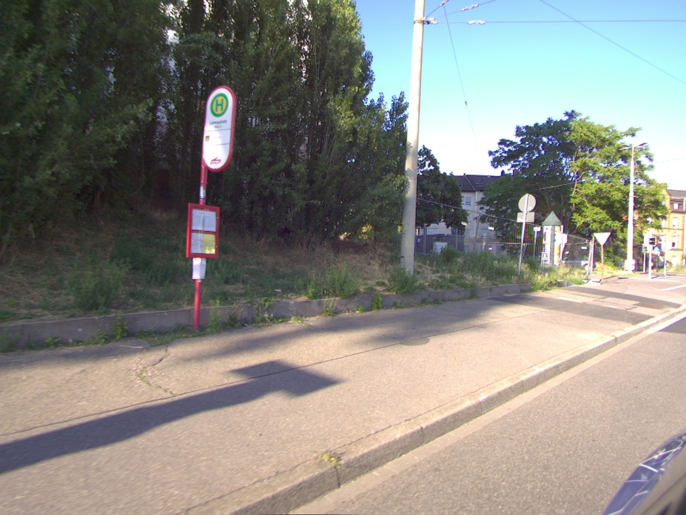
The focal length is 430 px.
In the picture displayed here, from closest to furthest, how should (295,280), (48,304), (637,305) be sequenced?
1. (48,304)
2. (295,280)
3. (637,305)

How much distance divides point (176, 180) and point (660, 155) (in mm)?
57824

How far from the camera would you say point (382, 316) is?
26.5 feet

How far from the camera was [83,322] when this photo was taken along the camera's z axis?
518 cm

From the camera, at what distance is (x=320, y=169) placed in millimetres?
10863

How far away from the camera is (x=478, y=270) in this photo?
14.1m

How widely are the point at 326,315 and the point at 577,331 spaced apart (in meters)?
4.44

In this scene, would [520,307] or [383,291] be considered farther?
[520,307]

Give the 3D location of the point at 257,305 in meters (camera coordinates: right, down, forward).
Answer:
(-1.42, 0.76, 6.93)

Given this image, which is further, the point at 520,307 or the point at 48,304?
the point at 520,307

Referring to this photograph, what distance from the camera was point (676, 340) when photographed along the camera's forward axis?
8082mm

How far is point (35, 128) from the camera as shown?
17.8ft

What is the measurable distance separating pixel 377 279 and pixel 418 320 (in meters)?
2.76

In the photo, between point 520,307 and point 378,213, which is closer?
point 520,307

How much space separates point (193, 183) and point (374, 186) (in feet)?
15.0

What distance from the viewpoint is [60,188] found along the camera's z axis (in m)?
6.28

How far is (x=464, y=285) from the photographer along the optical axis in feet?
38.0

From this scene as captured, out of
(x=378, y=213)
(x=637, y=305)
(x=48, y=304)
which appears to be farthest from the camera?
(x=637, y=305)

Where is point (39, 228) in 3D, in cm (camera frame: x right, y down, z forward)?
(-542, -50, 721)

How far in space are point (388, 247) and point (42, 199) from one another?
10.1 meters

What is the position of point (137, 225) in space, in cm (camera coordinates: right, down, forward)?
(-448, -67, 895)

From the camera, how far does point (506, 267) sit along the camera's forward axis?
14577 mm

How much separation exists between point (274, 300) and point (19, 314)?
3.61 metres
